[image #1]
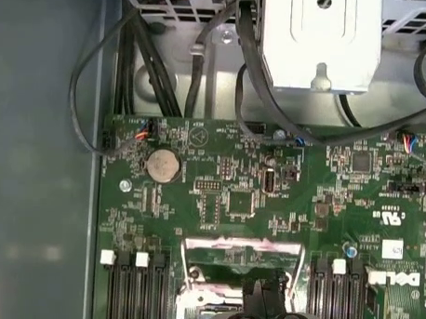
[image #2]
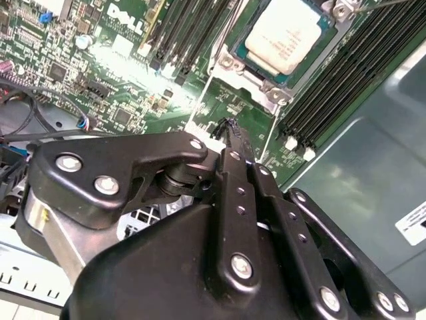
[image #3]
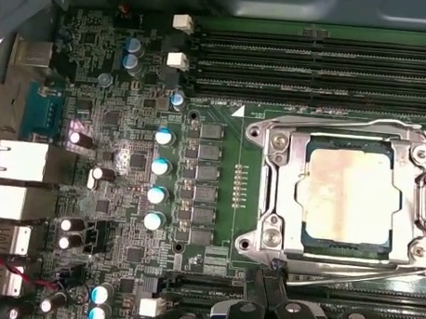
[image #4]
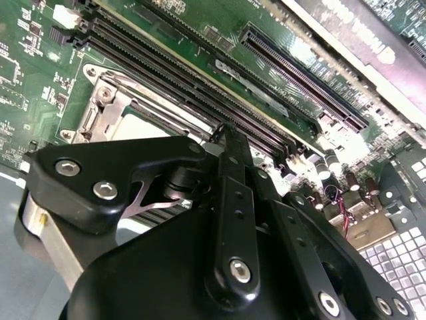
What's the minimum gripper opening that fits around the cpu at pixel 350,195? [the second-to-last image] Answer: 4.9 centimetres
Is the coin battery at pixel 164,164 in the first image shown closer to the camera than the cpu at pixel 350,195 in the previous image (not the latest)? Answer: no
